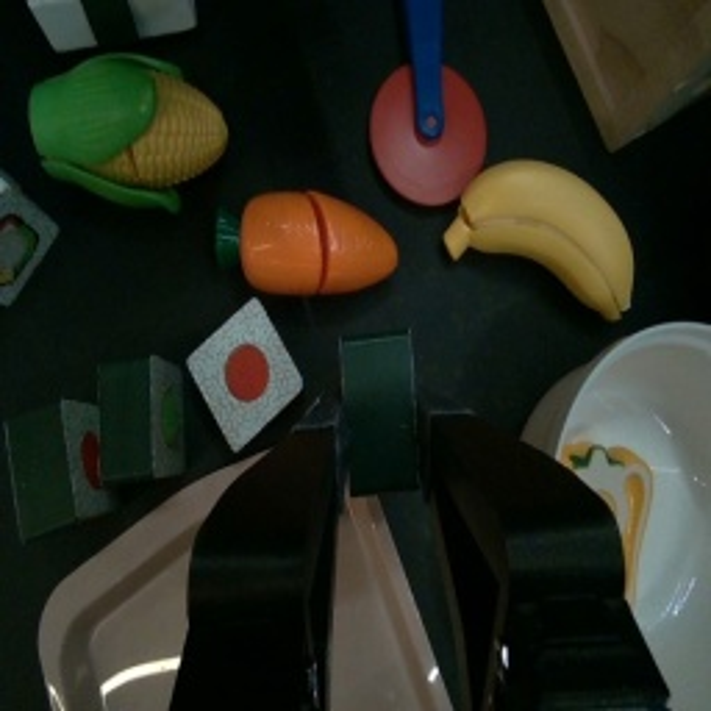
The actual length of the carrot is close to 6.2 cm.
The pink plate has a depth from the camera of 17.7 cm.
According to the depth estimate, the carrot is 17.2 cm from the camera.
